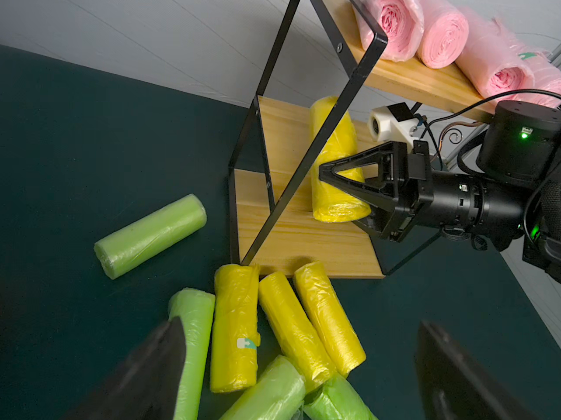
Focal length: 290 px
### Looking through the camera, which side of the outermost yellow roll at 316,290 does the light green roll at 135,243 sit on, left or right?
left

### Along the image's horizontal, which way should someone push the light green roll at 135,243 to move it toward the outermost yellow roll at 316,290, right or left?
right

